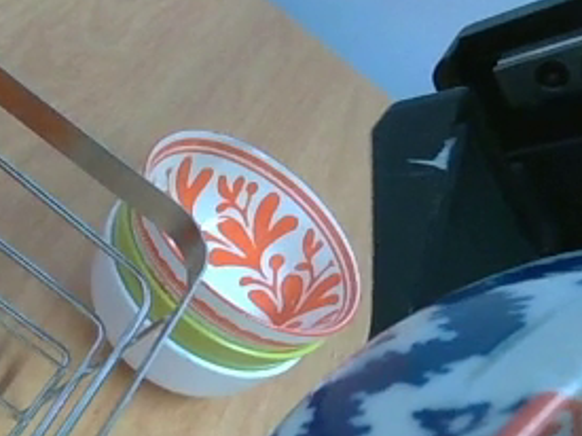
Point (56, 47) and point (208, 303) differ in depth, and the closer of them is point (208, 303).
In this image, the depth of point (66, 295) is roughly 380 millimetres.
From the viewpoint of this photo, point (346, 197) is 596 millimetres away.
